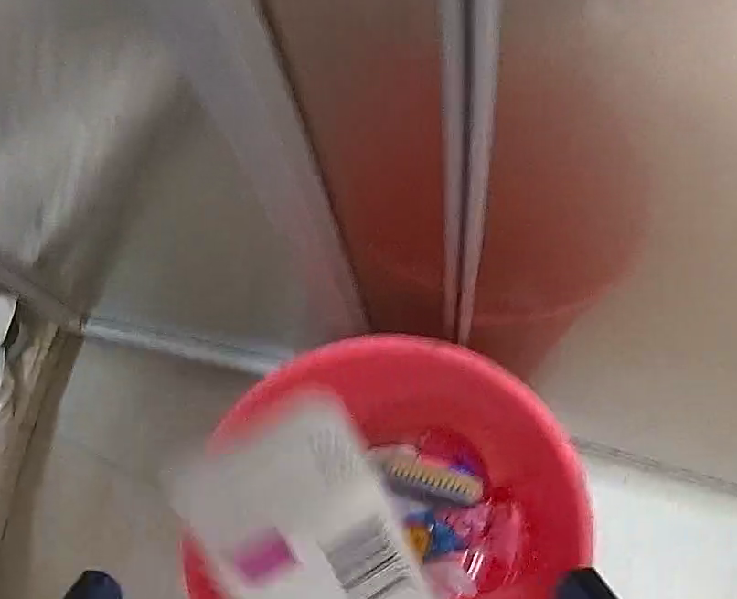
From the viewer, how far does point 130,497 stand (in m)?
0.444

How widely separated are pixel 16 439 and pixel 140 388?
13.2 cm

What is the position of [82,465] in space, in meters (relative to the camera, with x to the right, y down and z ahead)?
(-0.274, 0.149, 0.459)

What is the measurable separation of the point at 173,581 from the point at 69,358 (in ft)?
0.808

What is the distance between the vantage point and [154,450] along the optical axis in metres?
0.459

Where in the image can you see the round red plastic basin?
[529, 398]

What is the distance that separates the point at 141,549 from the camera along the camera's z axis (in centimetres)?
42.6

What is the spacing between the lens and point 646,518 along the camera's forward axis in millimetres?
411

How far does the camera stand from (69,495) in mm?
448

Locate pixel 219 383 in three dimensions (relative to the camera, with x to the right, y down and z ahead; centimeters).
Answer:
(-13.2, 7.3, 47.4)

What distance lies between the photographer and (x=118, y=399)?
0.480 meters

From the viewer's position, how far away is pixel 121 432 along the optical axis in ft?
1.535

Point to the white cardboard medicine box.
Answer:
(326, 581)

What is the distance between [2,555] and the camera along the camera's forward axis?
0.427 meters

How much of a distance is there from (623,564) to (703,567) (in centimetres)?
8.9

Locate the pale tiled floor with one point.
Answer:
(702, 554)
